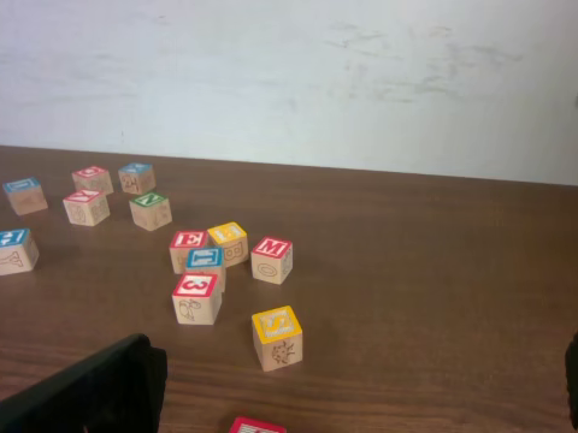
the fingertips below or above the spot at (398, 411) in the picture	above
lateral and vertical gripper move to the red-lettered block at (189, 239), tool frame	left by 6.0 inches, then down by 4.2 inches
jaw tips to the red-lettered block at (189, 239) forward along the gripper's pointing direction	10.3 inches
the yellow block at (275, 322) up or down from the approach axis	down
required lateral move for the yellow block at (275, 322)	left
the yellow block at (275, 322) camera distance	11.4 inches
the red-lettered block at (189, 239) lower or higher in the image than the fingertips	higher
